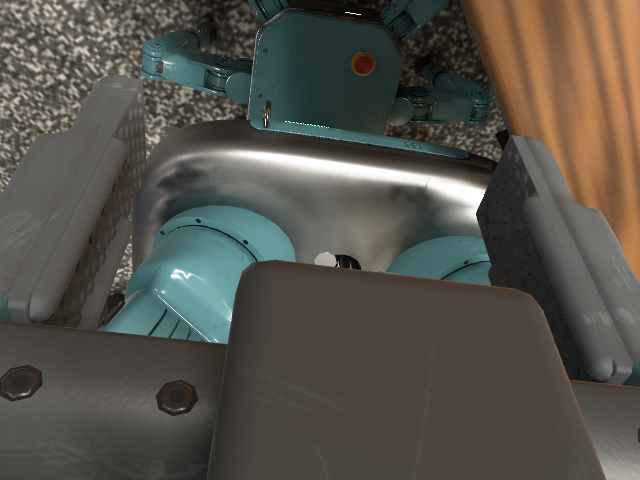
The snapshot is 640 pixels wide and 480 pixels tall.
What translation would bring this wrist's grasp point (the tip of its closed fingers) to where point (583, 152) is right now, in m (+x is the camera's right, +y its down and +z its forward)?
(0.234, -0.054, 0.356)

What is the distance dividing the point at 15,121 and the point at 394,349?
5.283ft

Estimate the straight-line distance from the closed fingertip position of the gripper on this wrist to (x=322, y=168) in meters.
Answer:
0.450

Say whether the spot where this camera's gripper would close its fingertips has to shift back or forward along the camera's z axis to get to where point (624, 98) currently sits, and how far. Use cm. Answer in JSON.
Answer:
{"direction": "forward", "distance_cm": 32.2}

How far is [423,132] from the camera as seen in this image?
1476 millimetres

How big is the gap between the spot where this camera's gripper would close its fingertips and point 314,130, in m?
0.484

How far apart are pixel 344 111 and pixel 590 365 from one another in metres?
1.075

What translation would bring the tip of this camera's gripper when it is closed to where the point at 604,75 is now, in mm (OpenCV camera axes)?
(229, -109, 309)

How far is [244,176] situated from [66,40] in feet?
3.092

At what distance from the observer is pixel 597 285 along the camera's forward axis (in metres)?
0.111

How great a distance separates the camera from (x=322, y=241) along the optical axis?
0.656 m

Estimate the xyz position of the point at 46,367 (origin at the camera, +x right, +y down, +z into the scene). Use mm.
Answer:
(-32, 15, 68)

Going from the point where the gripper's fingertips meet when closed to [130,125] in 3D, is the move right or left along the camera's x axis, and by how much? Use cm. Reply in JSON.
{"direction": "left", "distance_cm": 4.6}

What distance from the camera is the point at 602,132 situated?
0.500 metres

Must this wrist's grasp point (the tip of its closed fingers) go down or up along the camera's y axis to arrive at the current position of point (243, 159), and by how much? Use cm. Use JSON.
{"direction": "up", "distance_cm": 5.9}

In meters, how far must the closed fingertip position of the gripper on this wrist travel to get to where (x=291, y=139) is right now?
0.464

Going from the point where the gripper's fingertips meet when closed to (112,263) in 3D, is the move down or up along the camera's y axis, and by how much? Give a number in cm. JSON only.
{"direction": "down", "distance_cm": 2.9}

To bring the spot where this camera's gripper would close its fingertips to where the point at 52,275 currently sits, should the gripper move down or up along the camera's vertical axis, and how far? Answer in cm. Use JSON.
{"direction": "down", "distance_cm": 3.0}

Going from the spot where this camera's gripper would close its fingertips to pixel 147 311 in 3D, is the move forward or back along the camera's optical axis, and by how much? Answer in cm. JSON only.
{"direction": "forward", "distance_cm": 35.0}

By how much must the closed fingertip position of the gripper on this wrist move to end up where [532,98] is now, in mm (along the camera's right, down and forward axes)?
(175, -93, 321)
